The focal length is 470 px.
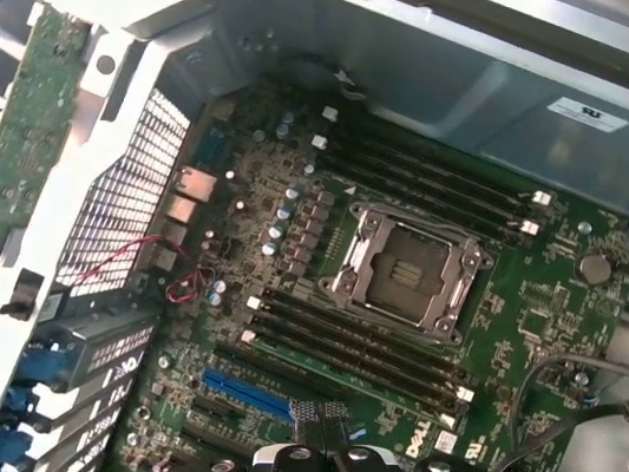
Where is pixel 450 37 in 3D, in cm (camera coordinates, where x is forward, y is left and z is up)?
(17.4, -5.0, 7.4)

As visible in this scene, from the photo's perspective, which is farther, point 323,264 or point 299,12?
point 323,264

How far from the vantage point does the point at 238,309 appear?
31.9cm

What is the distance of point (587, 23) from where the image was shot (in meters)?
0.34

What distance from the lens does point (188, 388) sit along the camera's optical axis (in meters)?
0.32

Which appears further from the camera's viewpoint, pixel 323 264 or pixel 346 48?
pixel 323 264

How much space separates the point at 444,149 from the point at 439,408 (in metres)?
0.17

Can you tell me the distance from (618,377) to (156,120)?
0.31 meters

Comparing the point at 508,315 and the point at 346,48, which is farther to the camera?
the point at 508,315

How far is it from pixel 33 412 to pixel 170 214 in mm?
133

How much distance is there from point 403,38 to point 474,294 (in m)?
0.18

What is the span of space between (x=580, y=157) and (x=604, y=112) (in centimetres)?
6.0

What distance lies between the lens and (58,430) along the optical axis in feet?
0.73

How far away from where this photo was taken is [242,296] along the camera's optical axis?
0.32 meters

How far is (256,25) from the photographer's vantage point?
0.24m

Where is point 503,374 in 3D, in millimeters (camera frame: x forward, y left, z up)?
(314, -126, -93)

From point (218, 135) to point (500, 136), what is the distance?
0.596 feet

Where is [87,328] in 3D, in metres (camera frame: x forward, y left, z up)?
(0.225, 0.112, -0.046)

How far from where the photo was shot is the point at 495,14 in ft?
0.57

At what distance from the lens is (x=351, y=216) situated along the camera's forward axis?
320mm

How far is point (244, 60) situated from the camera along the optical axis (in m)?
0.25

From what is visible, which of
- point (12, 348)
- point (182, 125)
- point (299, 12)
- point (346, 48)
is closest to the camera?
point (12, 348)

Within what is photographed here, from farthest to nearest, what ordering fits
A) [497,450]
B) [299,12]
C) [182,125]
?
[497,450] > [182,125] > [299,12]
